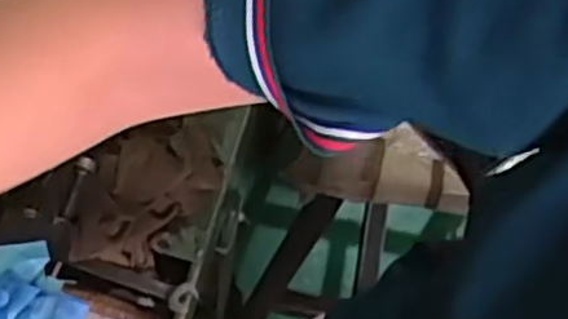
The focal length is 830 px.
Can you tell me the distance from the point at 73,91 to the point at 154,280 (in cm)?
37.9

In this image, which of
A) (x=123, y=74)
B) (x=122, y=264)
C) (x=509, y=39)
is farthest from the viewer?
(x=122, y=264)

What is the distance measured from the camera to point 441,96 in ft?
0.847

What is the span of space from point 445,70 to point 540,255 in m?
0.072

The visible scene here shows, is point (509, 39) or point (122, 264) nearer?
point (509, 39)

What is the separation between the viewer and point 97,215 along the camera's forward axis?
620 mm

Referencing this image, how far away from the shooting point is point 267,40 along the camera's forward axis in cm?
26.3

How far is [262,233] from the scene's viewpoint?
1.379m

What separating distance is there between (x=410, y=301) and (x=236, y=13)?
0.256 meters

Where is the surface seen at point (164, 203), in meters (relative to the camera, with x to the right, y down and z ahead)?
(-0.093, 0.034, 0.639)

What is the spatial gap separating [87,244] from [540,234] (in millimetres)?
431

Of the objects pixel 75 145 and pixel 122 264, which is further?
pixel 122 264

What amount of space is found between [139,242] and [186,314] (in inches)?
2.77

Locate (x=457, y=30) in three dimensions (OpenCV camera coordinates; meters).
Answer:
(0.047, -0.036, 0.240)

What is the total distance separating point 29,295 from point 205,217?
0.261 m

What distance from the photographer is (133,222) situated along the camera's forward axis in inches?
24.94

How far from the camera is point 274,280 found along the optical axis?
1.187 metres

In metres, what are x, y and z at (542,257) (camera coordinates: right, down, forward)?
(0.081, 0.031, 0.277)

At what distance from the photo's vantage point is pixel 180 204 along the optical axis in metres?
0.651

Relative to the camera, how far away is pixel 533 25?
0.232 metres

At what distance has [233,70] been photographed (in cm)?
28.0

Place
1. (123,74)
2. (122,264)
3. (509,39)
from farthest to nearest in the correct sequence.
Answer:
(122,264), (123,74), (509,39)
